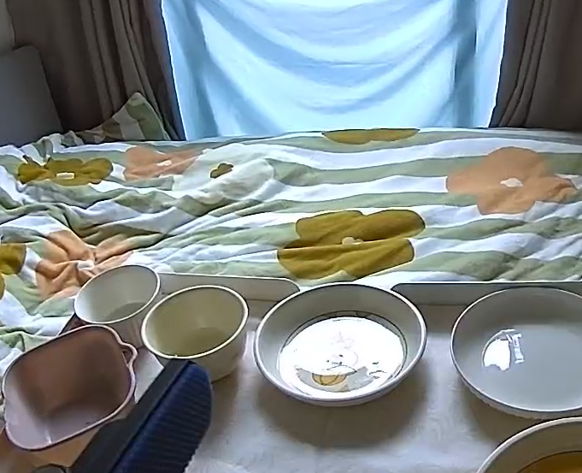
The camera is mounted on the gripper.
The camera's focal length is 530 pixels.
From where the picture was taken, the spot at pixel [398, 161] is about 4.2 feet away.
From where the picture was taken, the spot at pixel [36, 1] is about 5.7 feet away.
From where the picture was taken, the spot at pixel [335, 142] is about 4.6 feet away.
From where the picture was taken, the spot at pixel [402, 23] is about 5.2 feet away.
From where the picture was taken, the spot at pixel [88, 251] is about 3.9 feet away.
